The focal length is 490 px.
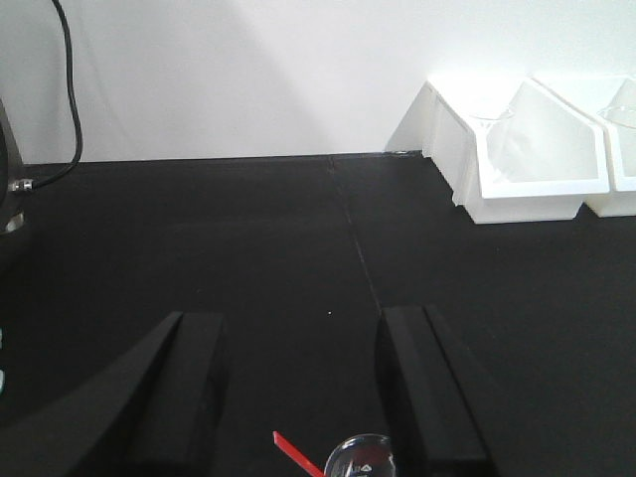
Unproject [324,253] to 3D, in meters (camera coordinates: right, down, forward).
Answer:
(0.020, 0.043, 0.558)

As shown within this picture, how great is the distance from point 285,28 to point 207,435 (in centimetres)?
63.4

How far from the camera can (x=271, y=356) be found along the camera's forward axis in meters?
0.44

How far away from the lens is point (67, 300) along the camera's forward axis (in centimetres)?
49.0

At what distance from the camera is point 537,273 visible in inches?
21.03

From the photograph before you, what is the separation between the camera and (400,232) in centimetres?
59.5

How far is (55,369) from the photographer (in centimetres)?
42.1

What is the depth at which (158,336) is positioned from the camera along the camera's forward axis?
0.10m

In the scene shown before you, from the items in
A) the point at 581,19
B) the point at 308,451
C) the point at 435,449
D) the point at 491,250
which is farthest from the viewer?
the point at 581,19

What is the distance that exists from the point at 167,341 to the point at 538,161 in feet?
2.18

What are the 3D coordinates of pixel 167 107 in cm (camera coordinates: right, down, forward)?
(-19.6, -15.3, 69.5)

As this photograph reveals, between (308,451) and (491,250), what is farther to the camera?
(491,250)

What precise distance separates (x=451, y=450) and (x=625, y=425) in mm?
407

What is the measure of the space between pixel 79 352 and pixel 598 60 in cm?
77.7

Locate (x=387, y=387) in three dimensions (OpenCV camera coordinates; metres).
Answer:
(0.018, 0.037, 0.107)

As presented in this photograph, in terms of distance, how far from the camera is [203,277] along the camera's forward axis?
20.54 inches

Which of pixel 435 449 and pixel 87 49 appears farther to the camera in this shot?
pixel 87 49

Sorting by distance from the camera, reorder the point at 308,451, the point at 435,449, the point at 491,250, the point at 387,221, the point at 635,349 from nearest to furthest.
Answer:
the point at 435,449, the point at 308,451, the point at 635,349, the point at 491,250, the point at 387,221

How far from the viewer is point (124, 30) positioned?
24.94 inches

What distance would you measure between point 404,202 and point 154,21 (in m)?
0.40

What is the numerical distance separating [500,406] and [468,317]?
42.3 centimetres

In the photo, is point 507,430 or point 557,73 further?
point 557,73

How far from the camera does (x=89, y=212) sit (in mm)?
620
